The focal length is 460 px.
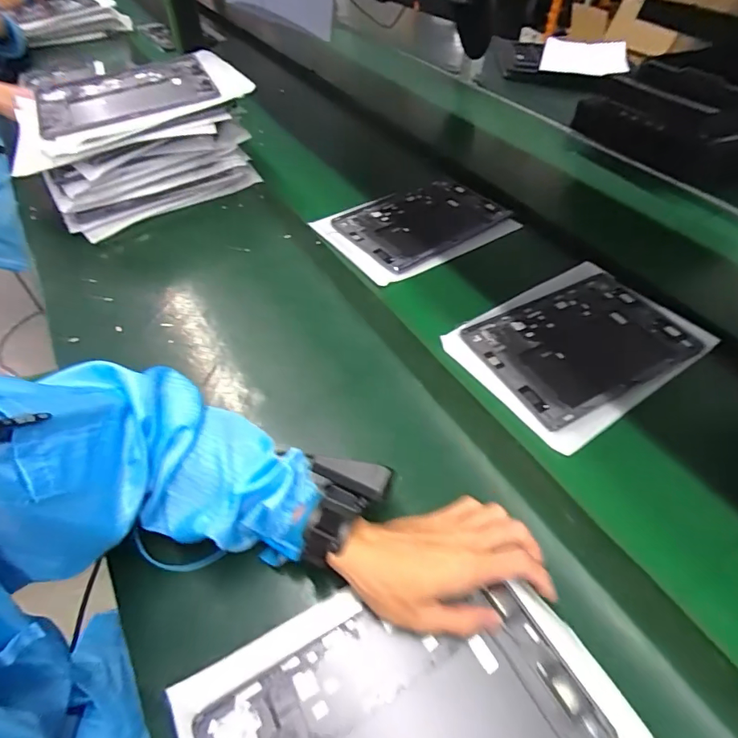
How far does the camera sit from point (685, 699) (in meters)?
0.331

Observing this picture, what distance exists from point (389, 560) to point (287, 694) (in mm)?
120

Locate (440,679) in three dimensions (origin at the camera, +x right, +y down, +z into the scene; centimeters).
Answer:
(5.3, 23.3, 34.5)

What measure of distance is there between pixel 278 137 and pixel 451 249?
53.1cm

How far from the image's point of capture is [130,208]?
2.432 feet

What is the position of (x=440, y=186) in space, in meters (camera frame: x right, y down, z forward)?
(0.131, -0.333, 0.835)

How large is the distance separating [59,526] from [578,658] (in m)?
0.378

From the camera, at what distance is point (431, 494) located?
43.5 cm

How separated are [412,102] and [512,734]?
1.302m

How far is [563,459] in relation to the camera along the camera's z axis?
46.6 centimetres

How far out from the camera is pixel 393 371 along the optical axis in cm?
55.7

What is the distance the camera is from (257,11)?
1291 millimetres

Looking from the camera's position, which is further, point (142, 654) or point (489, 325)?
point (489, 325)

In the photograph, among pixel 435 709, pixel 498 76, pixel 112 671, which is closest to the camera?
pixel 435 709

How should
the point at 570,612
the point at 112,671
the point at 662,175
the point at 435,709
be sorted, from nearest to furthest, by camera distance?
the point at 435,709 → the point at 570,612 → the point at 112,671 → the point at 662,175

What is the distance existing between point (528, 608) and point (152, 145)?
777 mm

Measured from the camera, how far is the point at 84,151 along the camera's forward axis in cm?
64.4

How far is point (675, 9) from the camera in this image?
0.794 metres

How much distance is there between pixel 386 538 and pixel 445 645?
3.66 inches

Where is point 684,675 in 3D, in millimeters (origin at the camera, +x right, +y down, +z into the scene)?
(235, 228, 342)

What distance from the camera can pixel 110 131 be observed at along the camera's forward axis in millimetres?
661

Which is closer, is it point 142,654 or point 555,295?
point 142,654
